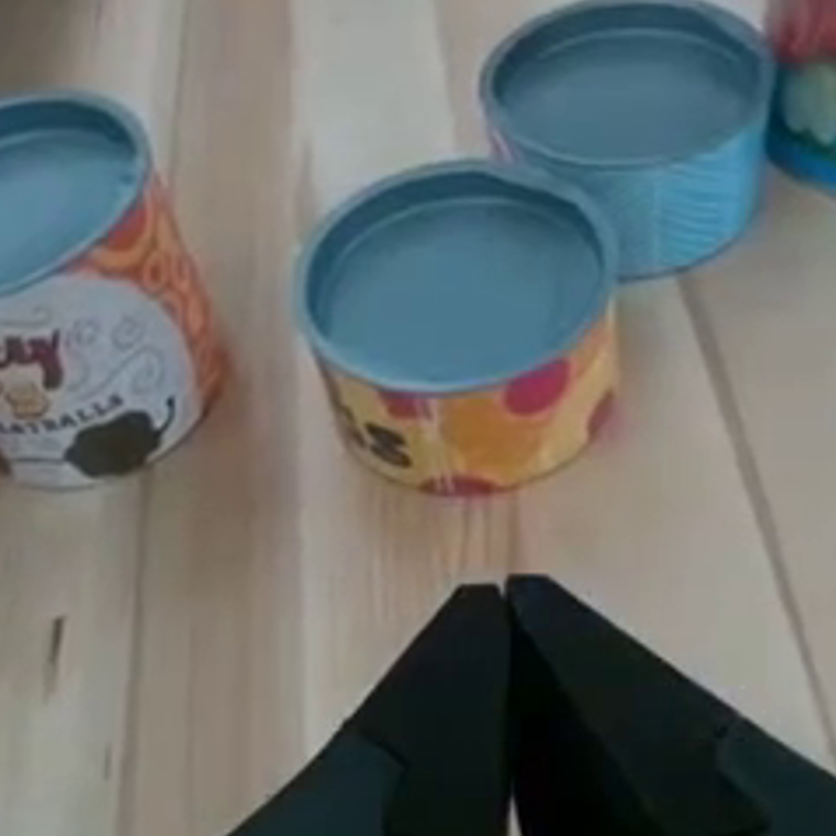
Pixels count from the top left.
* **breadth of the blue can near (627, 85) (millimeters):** 68
